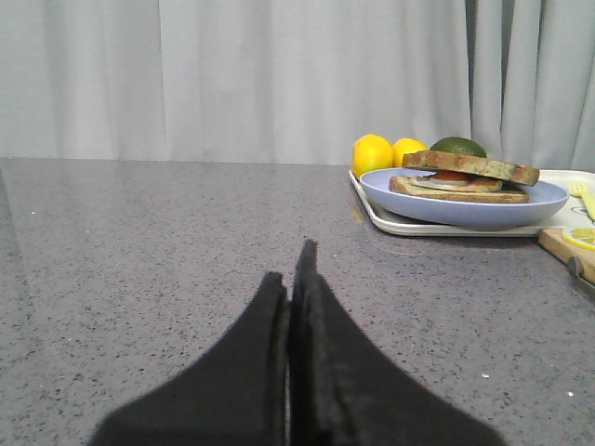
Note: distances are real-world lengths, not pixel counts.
Prompt: Compute the norm of the vector from pixel [375, 314] to pixel [434, 105]. Roughly is fine.
Response: 54 centimeters

Prompt: Compute the norm of the vector from pixel [75, 391] to pixel [469, 426]. Roughly is fine.
Response: 25 centimeters

Prompt: Compute the norm of the vector from pixel [105, 346] to pixel [194, 222]. Roughly is fine.
Response: 23 centimeters

Prompt: Relative to the camera, is pixel [434, 105] nearer than pixel [469, 426]? (Y/N)
Response: N

Prompt: Along the viewing direction, how far away is pixel [375, 314]? Roughly is fine.
Response: 32 centimeters

Prompt: ok so pixel [105, 346] and pixel [75, 391], which one is further away from the camera in this shot
Response: pixel [105, 346]

Prompt: Give the depth of pixel [378, 120] relative to the camera. Roughly is fine.
Response: 78 centimeters

